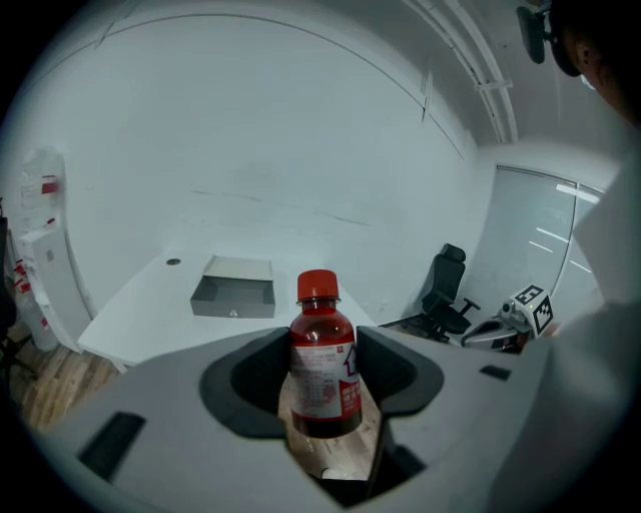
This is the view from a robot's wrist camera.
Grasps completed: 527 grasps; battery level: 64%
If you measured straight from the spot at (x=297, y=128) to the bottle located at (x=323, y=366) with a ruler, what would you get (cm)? 80.9 cm
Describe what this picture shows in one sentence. A gripper with black jaws holds a small red-capped bottle in a white-walled room, with an open box on a white table and an office chair in the background.
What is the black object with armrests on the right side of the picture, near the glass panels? It is a black office chair.
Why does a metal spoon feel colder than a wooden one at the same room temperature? Metal conducts heat away from your hand faster than wood does.
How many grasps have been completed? 527 grasps
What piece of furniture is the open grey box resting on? A white table
